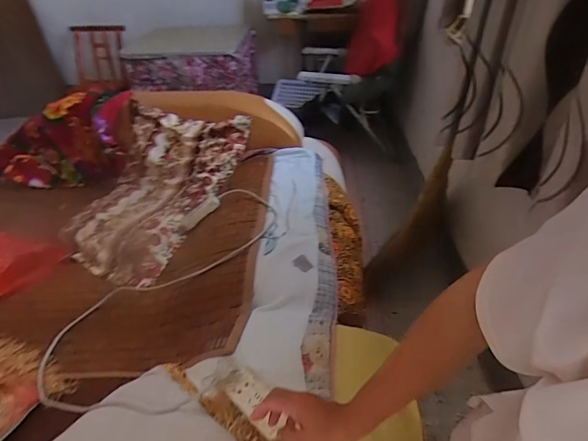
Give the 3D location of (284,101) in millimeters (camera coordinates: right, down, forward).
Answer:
(-58, -692, 2176)

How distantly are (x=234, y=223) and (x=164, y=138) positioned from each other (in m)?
0.49

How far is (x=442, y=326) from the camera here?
15.01 inches

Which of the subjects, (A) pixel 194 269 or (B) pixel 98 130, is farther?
(B) pixel 98 130

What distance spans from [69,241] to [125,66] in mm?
1521

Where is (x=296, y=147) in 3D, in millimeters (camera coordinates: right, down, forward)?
(11, -268, 1370)

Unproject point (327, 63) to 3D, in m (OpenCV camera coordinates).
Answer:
(0.195, -0.925, 2.201)

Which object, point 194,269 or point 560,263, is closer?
point 560,263

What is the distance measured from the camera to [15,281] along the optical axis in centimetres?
101.8

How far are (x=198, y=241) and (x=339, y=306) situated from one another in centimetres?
42.8

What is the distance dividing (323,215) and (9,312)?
894mm

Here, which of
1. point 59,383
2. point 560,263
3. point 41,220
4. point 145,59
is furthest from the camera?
point 145,59

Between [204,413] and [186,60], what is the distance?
190.1cm

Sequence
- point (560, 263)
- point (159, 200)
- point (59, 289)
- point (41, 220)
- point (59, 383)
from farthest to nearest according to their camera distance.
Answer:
point (41, 220), point (159, 200), point (59, 289), point (59, 383), point (560, 263)

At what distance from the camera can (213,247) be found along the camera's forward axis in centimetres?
99.8

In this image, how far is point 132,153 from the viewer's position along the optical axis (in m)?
1.34

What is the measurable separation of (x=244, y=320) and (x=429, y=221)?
854mm

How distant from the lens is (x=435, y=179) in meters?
1.28

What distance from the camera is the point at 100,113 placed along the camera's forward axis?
1339mm

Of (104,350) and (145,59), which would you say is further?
(145,59)

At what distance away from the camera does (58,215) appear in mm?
1418

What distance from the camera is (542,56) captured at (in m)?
0.79

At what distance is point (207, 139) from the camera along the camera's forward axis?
1.29 m
